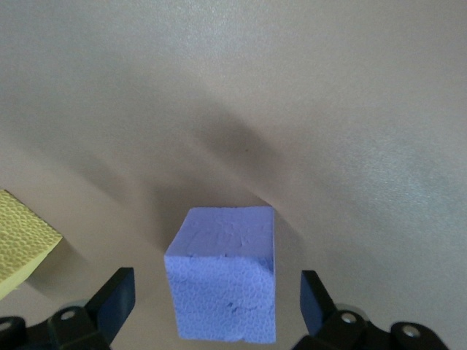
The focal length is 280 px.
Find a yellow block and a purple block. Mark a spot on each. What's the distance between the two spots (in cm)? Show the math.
Yellow block: pixel (28, 238), depth ≈ 20.8 cm
Purple block: pixel (220, 257), depth ≈ 14.7 cm
Difference in the image plane ≈ 14.6 cm
Depth difference = 20.8 - 14.7 = 6.1 cm
Distance = √(difference in the image plane² + depth difference²) = √(14.6² + 6.1²) = 15.8 cm
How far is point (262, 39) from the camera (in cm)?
16.4
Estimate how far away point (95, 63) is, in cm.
18.0
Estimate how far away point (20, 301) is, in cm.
25.9
